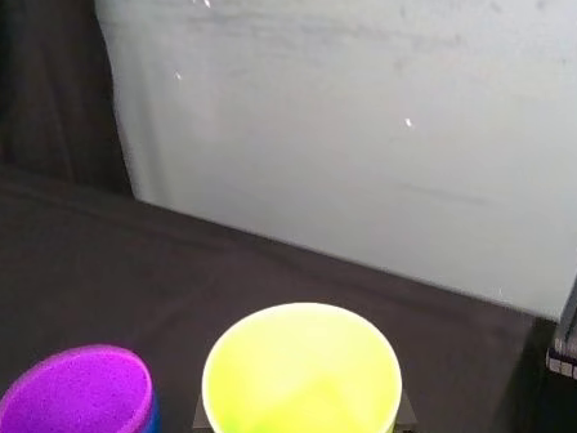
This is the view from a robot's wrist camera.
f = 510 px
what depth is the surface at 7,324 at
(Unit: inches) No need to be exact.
The surface at 7,324 sits about 16 in away.
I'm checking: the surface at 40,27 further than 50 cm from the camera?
Yes
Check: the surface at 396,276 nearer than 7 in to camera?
No
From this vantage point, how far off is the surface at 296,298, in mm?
It's roughly 412 mm from the lens.
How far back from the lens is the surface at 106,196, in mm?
About 613 mm from the camera.
